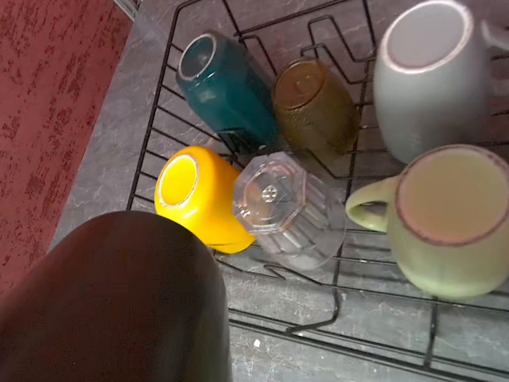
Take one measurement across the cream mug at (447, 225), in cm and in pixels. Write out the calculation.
Real size ≈ 9.7 cm
Edges: (413, 161), (484, 293)
Size in the image = √((484 − 413)² + (293 − 161)²) = 150 px
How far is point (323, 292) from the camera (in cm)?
35.1
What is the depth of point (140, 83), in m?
0.629
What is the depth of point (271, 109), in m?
0.371
